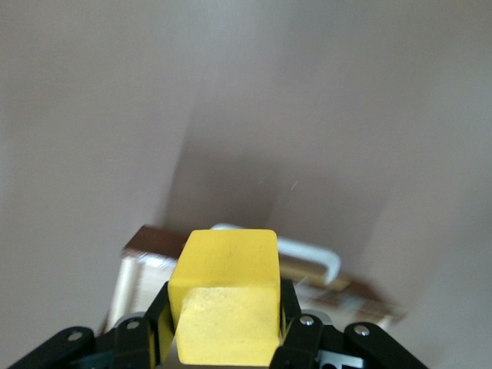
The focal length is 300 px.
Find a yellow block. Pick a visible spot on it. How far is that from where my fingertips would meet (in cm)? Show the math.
Where the fingertips would meet: pixel (228, 294), depth ≈ 16.4 cm
Yellow block: pixel (224, 282), depth ≈ 13.1 cm
Ahead = object depth - fingertip depth = 13.1 - 16.4 = -3.3 cm
Right of the fingertips ≈ 0.1 cm
Down from the fingertips ≈ -1.7 cm
Total distance = √(ahead² + right² + down²) = √((-3.3)² + 0.1² + (-1.7)²) = 3.7 cm
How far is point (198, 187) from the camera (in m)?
0.48
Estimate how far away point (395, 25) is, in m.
0.43
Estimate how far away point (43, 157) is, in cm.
44.9
